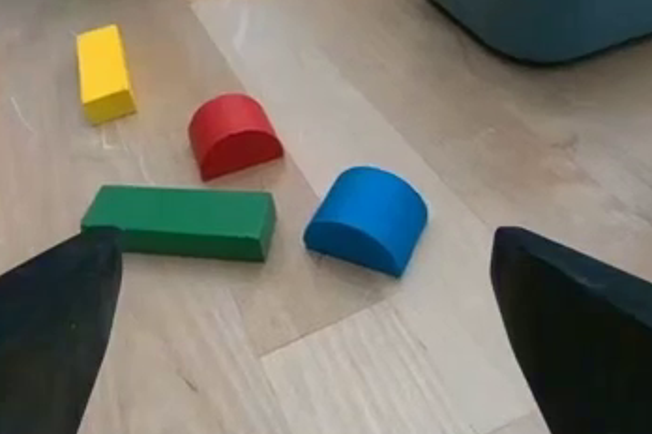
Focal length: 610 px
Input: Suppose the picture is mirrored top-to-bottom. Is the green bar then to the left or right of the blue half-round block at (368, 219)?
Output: left
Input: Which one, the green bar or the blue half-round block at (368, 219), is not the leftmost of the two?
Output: the blue half-round block
